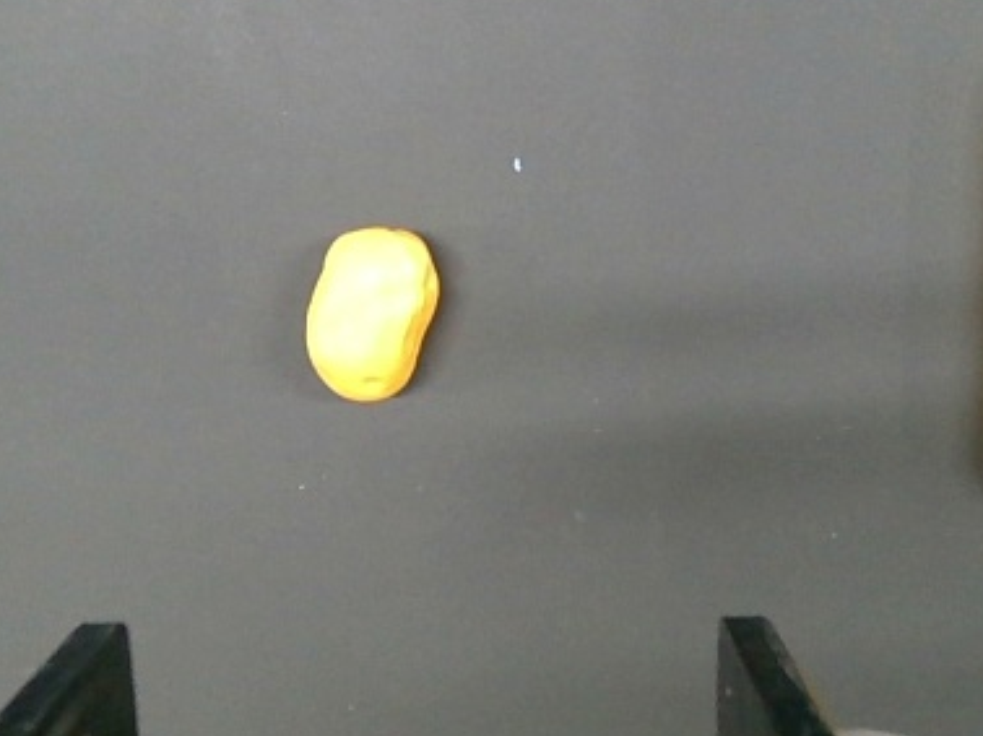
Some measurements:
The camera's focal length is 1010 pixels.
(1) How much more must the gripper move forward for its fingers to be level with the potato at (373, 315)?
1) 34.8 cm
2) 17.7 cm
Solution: 1) 34.8 cm
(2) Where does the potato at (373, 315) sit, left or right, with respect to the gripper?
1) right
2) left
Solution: 2) left
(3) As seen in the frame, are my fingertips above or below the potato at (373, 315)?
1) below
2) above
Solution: 1) below
